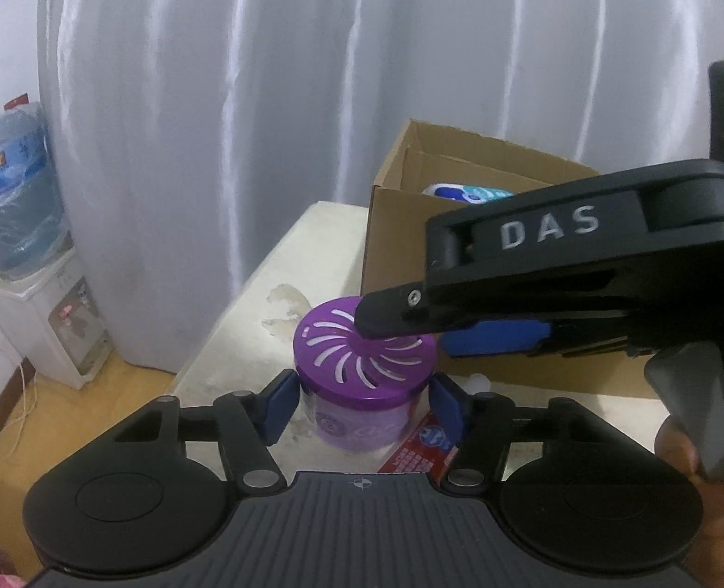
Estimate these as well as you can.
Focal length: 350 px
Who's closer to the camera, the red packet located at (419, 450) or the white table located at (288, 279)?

the red packet

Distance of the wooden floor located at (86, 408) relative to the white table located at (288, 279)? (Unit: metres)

~0.891 m

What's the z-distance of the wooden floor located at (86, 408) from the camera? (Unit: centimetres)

~70.3 cm

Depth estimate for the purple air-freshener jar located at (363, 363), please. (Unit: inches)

~5.1 in

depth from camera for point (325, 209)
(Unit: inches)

~15.5 in

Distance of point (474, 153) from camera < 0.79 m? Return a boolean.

true

